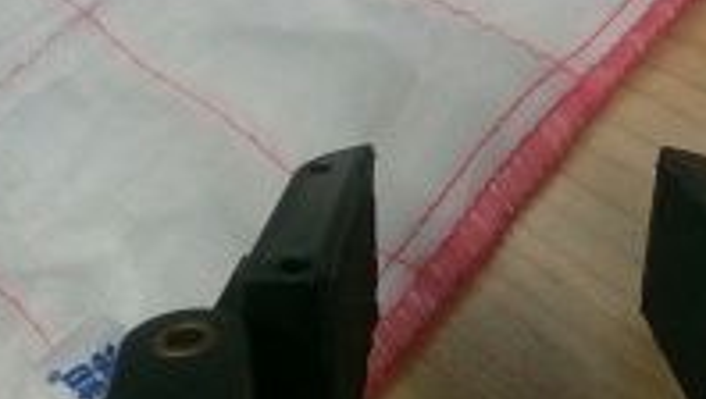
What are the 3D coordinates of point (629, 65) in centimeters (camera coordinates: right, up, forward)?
(5.1, 2.4, 13.7)

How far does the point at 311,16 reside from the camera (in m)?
0.154

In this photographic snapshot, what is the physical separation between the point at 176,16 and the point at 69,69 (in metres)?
0.023

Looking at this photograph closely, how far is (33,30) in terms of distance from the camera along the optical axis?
0.165 metres

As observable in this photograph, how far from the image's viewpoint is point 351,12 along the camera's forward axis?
0.502 ft

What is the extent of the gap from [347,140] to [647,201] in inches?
2.06

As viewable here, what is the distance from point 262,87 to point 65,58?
0.042 metres

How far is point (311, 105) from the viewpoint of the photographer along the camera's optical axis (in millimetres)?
144

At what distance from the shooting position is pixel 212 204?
136 mm

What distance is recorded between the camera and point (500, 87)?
0.455 feet

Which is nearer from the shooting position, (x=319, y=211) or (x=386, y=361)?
(x=319, y=211)

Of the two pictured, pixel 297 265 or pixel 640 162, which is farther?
pixel 640 162

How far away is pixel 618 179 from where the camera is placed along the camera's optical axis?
12.6 cm

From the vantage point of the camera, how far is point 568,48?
141mm

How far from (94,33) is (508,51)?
0.083 meters

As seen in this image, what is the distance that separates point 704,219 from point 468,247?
0.051 metres

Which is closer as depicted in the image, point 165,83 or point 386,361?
point 386,361

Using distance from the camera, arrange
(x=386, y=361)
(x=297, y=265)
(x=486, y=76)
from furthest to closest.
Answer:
1. (x=486, y=76)
2. (x=386, y=361)
3. (x=297, y=265)

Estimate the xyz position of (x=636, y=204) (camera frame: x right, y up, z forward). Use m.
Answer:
(0.047, -0.001, 0.123)

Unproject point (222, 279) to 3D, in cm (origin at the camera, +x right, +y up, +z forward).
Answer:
(-2.0, -1.3, 12.8)

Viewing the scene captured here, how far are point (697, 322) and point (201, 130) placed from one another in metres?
0.095

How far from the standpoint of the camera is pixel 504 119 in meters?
0.135

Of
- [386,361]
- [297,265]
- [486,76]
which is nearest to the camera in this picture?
[297,265]
